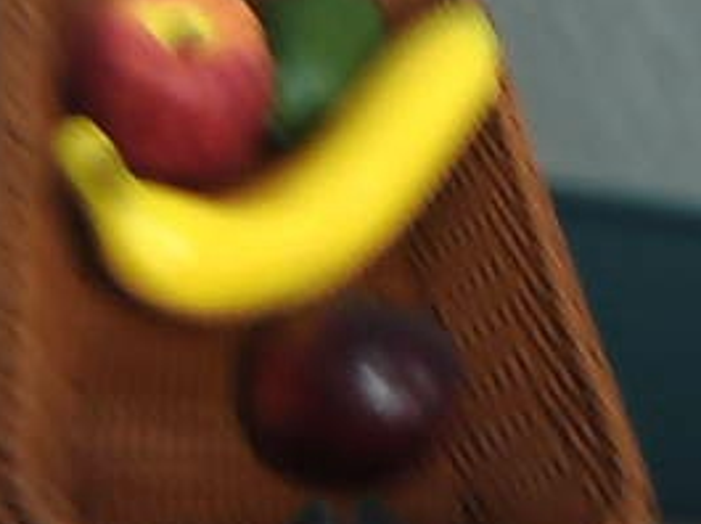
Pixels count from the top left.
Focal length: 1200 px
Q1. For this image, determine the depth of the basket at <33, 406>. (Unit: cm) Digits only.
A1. 31.2

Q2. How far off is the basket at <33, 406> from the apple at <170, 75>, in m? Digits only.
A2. 0.124

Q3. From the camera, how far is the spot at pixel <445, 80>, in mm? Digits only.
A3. 435

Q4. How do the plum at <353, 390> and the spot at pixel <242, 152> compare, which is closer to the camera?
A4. plum at <353, 390>

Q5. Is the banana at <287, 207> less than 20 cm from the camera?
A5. No

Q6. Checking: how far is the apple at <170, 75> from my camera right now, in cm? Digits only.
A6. 38.4

